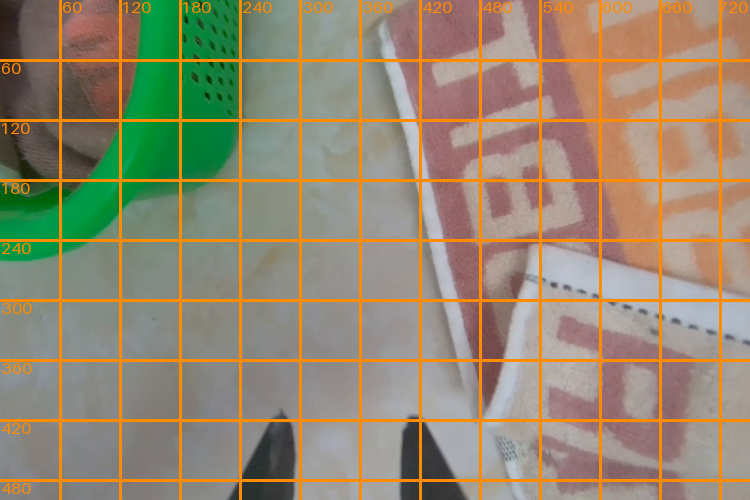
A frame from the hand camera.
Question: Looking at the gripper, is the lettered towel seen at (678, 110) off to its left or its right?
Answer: Right.

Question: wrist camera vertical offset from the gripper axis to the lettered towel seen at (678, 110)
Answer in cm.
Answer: Up: 4.0 cm.

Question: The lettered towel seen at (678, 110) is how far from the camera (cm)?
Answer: 16.6 cm.

